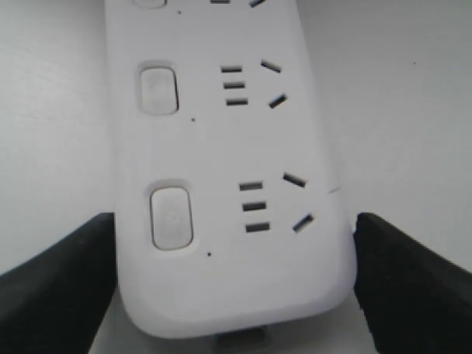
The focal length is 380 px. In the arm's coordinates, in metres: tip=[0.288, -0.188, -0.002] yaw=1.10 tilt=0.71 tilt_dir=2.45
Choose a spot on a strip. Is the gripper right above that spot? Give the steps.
Strip: pixel (229, 140)
Where the gripper would land: (239, 256)
Error right in the picture ≈ -0.005 m
Error up in the picture ≈ 0.034 m
Picture right, in the arm's axes = (cos(yaw), sin(yaw)) = (cos(1.10), sin(1.10)) = (0.454, 0.891)
Picture up, in the arm's axes = (-sin(yaw), cos(yaw)) = (-0.891, 0.454)
Move = error right × picture right + error up × picture up = -0.005 × (0.454, 0.891) + 0.034 × (-0.891, 0.454) = (-0.033, 0.011) m
New position = tip + move = (0.288, -0.188) + (-0.033, 0.011) = (0.255, -0.177) m
Distance to move = √((-0.033)² + 0.011²) = 0.035 m
Lined up (within 0.02 m)? 0.035 ≥ 0.02, so no
